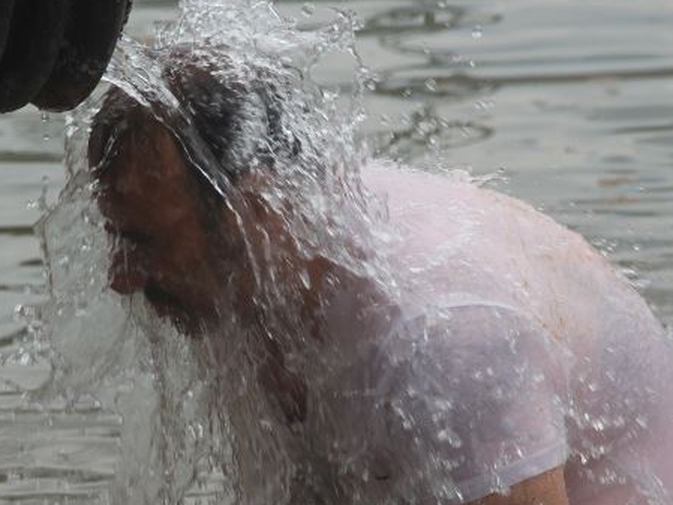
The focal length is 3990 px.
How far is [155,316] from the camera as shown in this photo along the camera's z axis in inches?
288

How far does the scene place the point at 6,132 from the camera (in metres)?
18.6

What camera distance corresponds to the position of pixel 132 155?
261 inches

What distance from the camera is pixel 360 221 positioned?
677 centimetres

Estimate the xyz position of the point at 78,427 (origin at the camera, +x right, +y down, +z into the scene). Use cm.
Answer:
(-81, 55, 1248)

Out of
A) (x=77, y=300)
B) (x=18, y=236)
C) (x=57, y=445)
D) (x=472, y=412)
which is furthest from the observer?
(x=18, y=236)

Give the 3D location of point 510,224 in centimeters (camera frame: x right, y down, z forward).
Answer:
(31, -5, 709)

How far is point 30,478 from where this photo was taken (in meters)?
11.7

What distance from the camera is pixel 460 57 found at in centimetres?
2001

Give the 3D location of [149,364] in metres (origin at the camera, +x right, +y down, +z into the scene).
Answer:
(-0.37, 0.22, 7.88)

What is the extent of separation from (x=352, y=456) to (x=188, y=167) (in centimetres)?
67

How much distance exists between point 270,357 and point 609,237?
792 centimetres

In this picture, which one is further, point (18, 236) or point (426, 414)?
point (18, 236)

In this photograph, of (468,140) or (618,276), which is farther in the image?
(468,140)

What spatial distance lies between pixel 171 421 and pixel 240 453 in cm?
43

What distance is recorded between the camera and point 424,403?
6.53m

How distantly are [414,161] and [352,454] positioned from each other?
9.74 m

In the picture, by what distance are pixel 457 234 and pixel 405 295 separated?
0.28 metres

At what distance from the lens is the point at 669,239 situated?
15.1 m

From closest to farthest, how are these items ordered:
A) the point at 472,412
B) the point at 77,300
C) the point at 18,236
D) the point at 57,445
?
the point at 472,412 → the point at 77,300 → the point at 57,445 → the point at 18,236

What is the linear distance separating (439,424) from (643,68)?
13414 millimetres

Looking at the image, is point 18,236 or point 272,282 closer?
point 272,282

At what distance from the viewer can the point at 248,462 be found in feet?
24.6
